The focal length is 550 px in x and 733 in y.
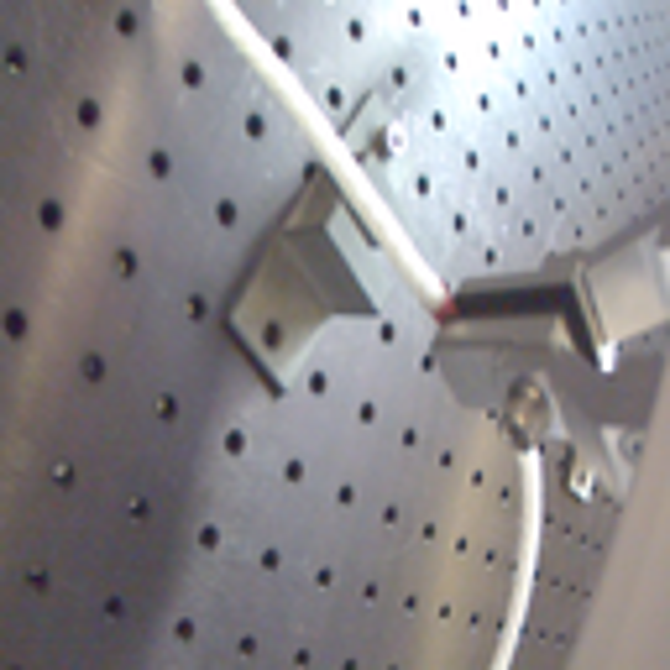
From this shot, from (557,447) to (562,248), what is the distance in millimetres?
85

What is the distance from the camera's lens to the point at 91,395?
0.14m

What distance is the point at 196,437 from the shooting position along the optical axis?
0.17m

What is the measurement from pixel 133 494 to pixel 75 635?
38 millimetres

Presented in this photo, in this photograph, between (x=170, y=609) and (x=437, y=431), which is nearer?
(x=170, y=609)

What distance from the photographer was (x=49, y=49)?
0.434 feet

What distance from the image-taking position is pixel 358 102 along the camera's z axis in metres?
0.20

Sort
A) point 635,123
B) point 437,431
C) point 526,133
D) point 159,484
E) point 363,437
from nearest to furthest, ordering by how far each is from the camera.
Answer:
point 159,484, point 363,437, point 437,431, point 526,133, point 635,123

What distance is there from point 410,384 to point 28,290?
14.5 cm

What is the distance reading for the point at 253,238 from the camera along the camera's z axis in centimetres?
17.6

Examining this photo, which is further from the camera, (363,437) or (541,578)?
(541,578)

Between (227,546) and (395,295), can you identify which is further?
(395,295)

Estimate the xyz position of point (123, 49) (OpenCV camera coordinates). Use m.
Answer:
(-0.064, -0.064, 0.146)

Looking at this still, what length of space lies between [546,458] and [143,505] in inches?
8.59

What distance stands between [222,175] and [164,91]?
27 millimetres

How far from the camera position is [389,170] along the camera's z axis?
0.688 feet

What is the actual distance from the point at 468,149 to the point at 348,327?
9.1 cm

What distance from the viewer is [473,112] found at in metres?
0.24

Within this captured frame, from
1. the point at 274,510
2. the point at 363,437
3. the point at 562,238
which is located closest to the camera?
the point at 274,510

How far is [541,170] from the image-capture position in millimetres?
277

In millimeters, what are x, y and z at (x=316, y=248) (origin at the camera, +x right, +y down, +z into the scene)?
(-7, -21, 170)

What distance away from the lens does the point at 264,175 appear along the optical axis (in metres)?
0.18

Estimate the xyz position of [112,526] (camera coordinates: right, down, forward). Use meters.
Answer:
(-0.067, 0.041, 0.149)
